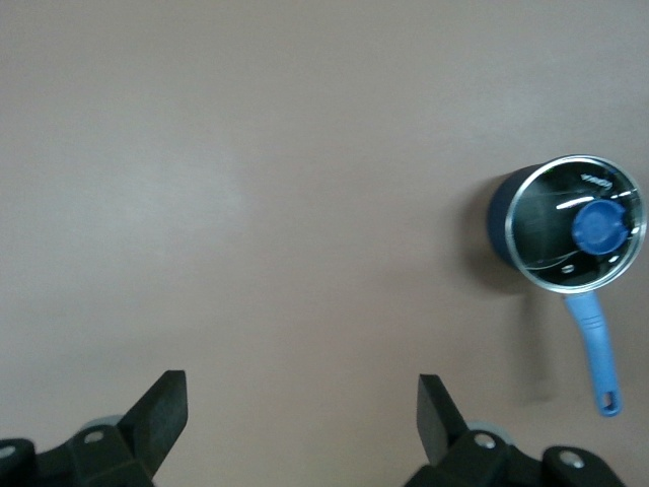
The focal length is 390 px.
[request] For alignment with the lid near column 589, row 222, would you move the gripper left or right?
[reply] right
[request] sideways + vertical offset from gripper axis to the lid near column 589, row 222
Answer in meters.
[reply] 0.309 right; 0.066 up
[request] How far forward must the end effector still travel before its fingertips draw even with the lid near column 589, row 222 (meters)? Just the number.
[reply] 0.288
